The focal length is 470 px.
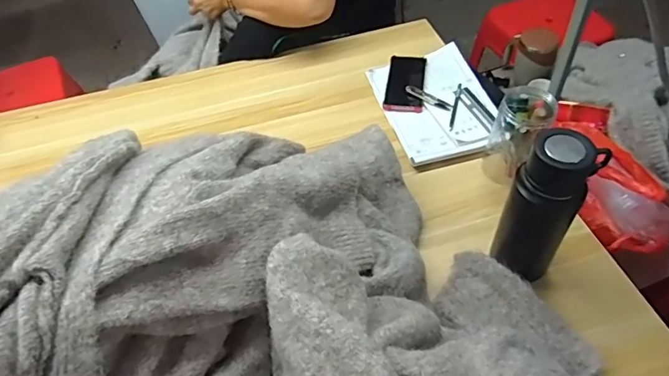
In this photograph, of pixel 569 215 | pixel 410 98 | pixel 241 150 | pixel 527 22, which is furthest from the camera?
pixel 527 22

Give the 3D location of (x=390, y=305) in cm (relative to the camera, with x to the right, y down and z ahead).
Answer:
(7.0, 14.6, 58.4)

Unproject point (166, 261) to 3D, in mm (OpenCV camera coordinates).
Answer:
(-184, 80, 518)

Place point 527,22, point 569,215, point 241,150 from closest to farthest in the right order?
point 569,215 → point 241,150 → point 527,22

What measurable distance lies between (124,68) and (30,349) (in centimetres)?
202.2

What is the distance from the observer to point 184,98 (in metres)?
1.00

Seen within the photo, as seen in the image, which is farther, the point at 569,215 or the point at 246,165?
the point at 246,165

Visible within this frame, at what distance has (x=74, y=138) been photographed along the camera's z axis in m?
0.94

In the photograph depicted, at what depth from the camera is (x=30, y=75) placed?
4.621 feet

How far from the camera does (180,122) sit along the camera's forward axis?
0.96 metres

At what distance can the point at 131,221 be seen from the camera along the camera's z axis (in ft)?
1.75

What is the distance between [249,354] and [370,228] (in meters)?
0.24

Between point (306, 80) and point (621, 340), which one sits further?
point (306, 80)

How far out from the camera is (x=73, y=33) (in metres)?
2.31

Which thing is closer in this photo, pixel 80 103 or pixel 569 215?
pixel 569 215

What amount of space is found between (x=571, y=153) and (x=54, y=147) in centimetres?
91.4

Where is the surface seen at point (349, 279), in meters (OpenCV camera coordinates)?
(0.017, 0.103, 0.537)

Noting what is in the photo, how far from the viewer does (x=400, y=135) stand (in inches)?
35.24

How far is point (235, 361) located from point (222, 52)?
0.77 metres

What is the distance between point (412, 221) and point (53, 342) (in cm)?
49.1

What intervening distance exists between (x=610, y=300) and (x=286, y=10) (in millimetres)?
779

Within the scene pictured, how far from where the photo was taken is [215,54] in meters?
1.10

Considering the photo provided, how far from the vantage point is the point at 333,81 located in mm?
1017
